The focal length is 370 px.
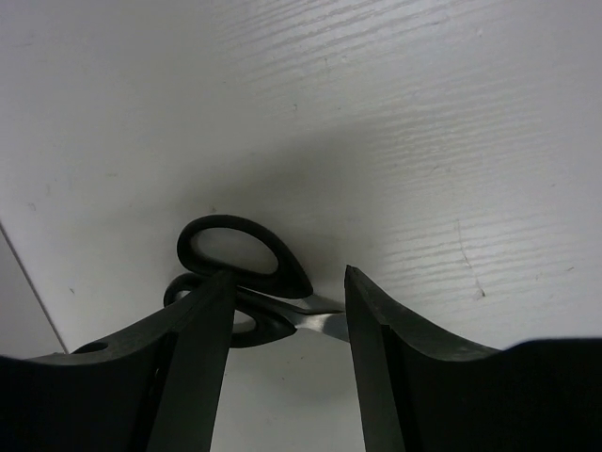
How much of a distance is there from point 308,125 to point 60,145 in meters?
0.105

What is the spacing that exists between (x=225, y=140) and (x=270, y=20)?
47 millimetres

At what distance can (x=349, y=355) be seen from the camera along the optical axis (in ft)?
0.593

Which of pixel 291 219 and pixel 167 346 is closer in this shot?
pixel 167 346

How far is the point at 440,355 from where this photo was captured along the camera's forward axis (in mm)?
63

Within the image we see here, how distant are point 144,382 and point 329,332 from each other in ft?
0.396

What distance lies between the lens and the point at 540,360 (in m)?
0.033

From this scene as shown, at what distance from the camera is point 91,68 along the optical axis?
5.66 inches

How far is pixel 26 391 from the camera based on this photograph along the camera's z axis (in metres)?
0.042

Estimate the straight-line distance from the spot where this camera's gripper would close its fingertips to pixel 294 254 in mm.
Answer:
17

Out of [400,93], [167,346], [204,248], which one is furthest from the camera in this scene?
[204,248]

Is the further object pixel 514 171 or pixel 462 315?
pixel 462 315

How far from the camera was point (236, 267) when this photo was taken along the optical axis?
166mm

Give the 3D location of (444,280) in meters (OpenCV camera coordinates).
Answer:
(0.063, 0.023, 0.164)

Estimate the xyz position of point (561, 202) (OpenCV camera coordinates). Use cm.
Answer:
(10.4, -1.0, 14.8)

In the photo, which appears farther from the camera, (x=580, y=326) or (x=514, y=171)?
(x=580, y=326)

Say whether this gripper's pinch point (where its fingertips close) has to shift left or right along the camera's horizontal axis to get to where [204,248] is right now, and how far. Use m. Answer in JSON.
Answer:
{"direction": "left", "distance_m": 0.038}

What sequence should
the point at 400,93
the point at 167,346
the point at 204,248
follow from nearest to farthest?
1. the point at 167,346
2. the point at 400,93
3. the point at 204,248

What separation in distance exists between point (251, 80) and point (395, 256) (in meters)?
0.093

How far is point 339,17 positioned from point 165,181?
94mm

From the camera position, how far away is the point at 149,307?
18.0 centimetres

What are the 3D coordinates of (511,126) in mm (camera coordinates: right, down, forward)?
(79, -39, 140)

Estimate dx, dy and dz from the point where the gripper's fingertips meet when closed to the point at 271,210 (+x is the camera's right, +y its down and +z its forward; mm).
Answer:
(-8, -27, 9)

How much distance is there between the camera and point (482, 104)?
0.138 m

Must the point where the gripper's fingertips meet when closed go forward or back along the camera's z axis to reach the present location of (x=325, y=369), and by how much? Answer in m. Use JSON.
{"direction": "forward", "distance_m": 0.036}

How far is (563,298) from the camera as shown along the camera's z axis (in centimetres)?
16.2

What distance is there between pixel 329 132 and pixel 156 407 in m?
0.111
